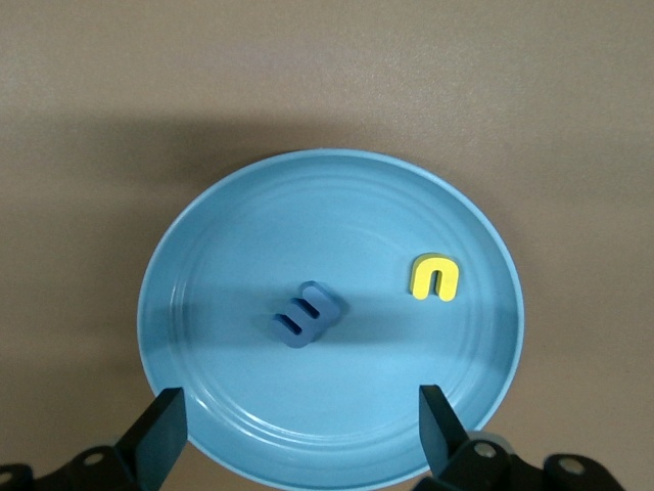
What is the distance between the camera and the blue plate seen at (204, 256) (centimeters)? 20.4 cm
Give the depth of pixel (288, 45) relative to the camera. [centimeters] 18.4 cm
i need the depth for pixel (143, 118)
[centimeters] 19.2 cm
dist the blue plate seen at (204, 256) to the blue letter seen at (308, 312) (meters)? 0.062 m
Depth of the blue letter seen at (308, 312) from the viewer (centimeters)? 21.4 cm
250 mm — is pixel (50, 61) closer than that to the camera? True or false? true
